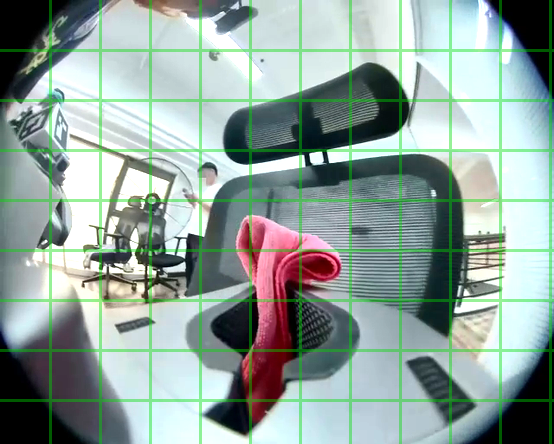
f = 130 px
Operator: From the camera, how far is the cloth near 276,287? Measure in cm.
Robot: 8.6
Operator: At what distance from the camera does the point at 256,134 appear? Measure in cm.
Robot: 26.8
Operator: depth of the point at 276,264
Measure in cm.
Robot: 9.3
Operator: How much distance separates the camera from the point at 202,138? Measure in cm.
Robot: 205.5
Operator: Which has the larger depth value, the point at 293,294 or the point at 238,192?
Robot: point at 238,192
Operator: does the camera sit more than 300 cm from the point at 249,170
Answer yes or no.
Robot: No.
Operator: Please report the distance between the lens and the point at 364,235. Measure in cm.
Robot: 17.1
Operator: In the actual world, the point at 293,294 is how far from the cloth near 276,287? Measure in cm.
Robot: 1.3
